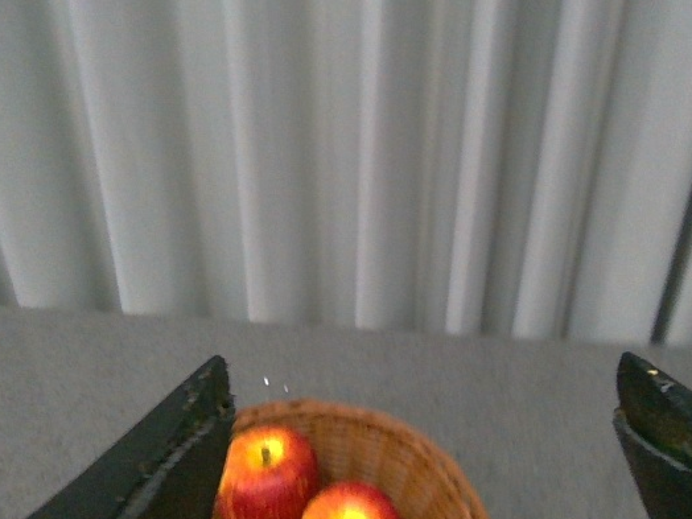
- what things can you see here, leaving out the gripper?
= two apples, a basket, a curtain, a grey surface
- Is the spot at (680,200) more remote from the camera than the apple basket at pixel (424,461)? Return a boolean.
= true
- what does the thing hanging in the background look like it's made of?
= light grey fabric
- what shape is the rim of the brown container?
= it looks round and curved.
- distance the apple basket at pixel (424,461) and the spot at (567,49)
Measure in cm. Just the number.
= 39.1
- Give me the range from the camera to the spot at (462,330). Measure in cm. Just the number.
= 63.5
